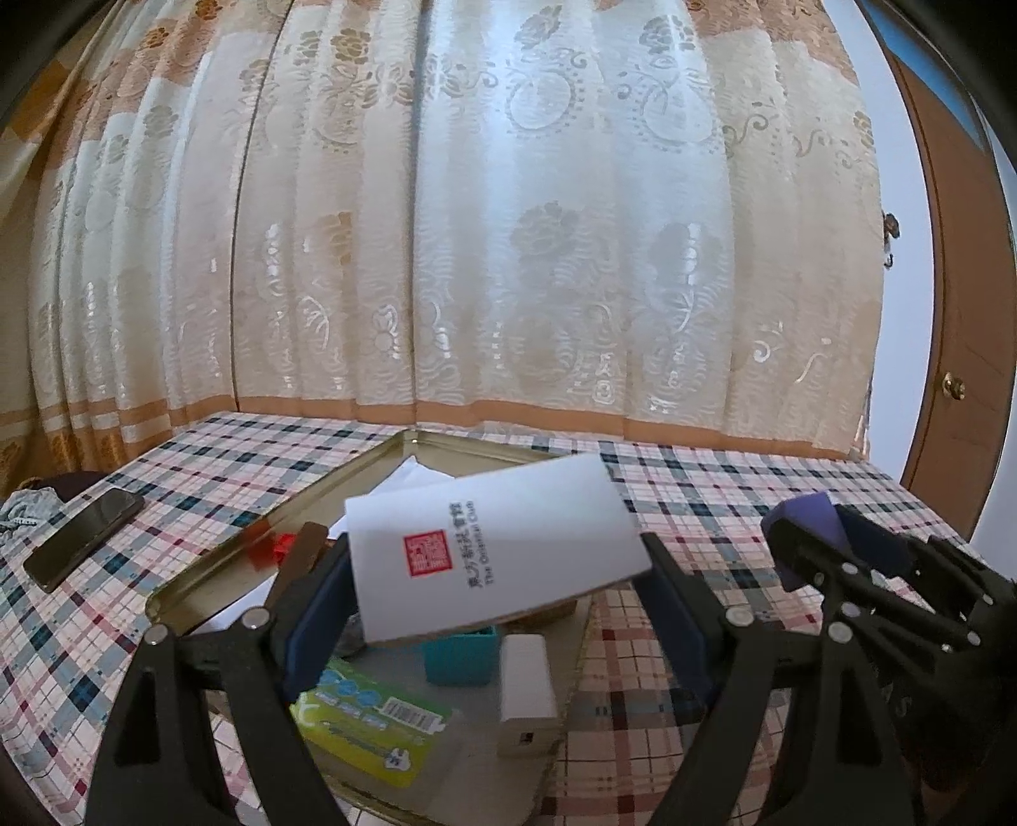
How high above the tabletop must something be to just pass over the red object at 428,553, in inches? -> around 4.8 inches
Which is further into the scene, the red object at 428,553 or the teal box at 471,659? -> the teal box
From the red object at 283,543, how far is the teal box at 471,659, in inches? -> around 5.3 inches
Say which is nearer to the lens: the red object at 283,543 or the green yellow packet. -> the green yellow packet
